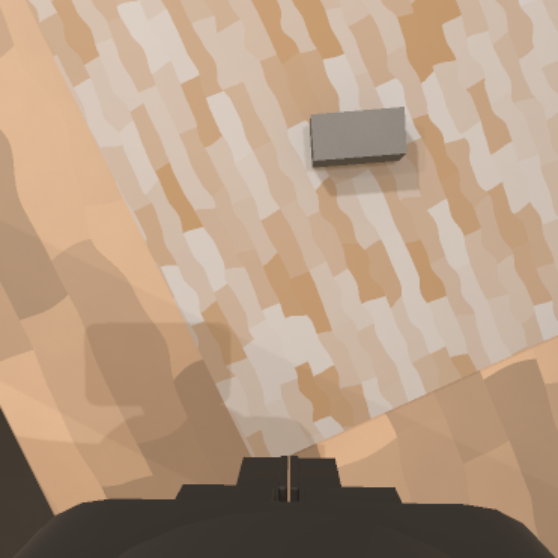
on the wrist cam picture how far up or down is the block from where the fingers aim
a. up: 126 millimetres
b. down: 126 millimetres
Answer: a.
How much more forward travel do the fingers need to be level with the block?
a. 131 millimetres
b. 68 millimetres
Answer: a.
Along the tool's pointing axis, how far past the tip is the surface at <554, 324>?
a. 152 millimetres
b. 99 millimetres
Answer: a.
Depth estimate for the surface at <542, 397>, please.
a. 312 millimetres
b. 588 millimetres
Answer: a.
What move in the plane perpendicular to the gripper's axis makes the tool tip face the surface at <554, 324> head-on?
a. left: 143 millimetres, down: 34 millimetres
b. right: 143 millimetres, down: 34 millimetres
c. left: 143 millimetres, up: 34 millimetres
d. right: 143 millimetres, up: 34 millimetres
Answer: d.
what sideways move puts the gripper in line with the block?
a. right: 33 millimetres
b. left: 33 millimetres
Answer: a.
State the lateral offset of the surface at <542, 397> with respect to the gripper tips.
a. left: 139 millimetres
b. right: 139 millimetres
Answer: b.
